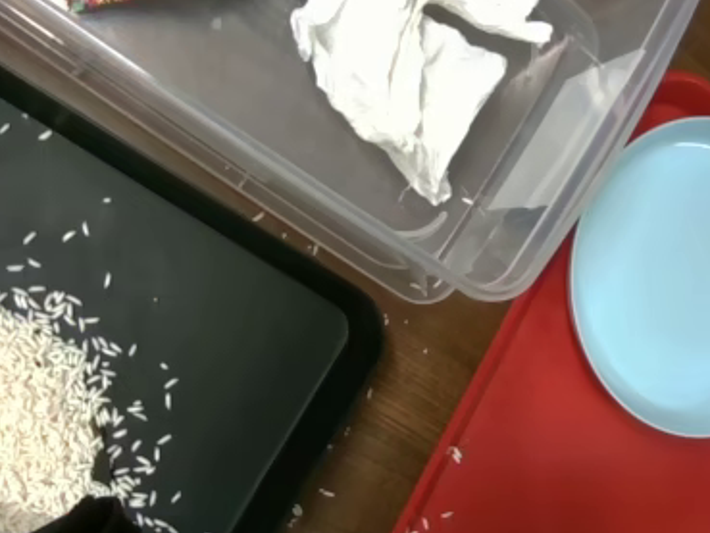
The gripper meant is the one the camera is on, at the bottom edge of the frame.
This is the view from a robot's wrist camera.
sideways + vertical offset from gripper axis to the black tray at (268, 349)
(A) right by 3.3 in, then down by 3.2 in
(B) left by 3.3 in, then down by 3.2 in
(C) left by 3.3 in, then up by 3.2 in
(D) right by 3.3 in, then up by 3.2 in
B
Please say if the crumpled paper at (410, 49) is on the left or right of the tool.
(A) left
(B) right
A
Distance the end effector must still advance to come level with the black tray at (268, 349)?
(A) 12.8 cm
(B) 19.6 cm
B
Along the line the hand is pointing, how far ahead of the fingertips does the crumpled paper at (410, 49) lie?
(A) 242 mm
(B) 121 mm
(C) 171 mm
A
